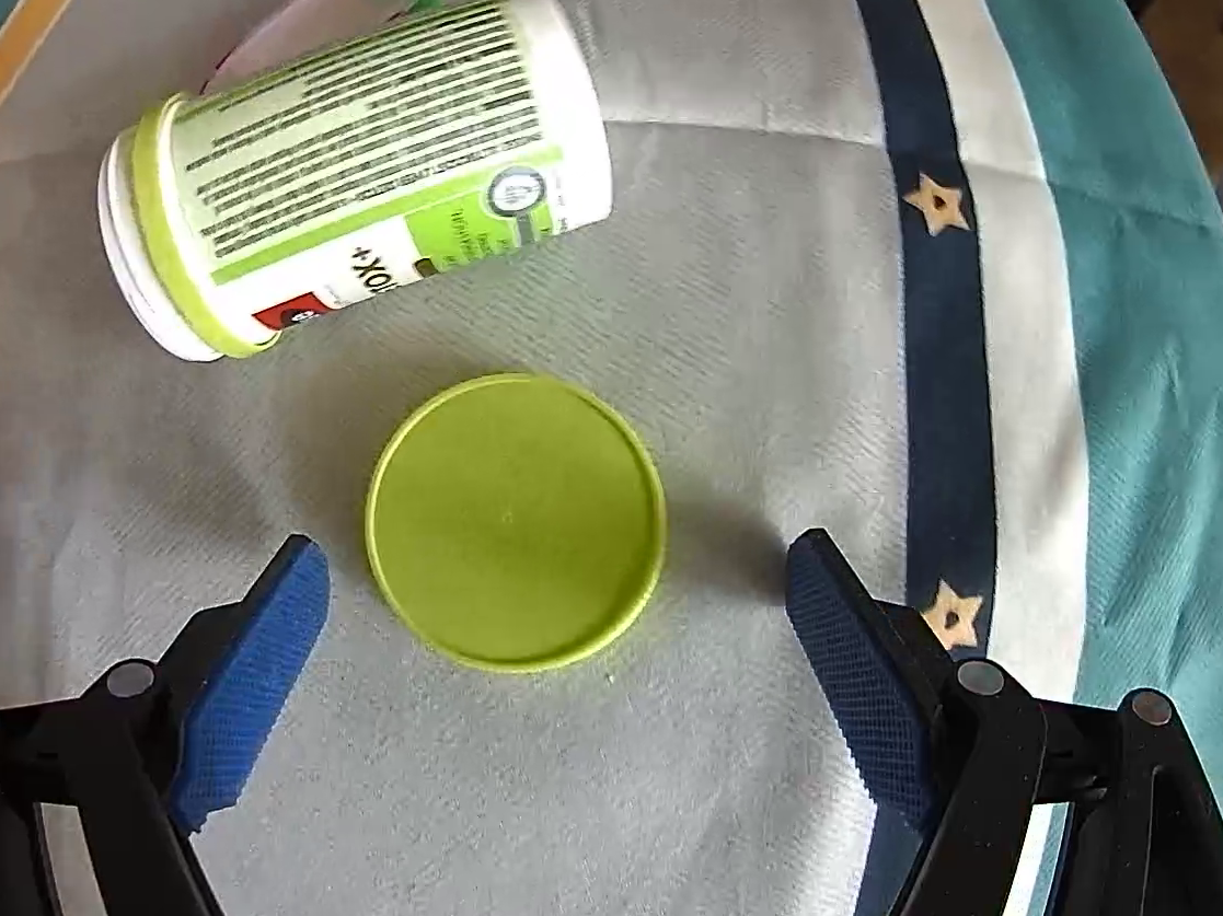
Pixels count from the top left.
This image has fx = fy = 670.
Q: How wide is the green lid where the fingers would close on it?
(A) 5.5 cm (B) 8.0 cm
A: (A)
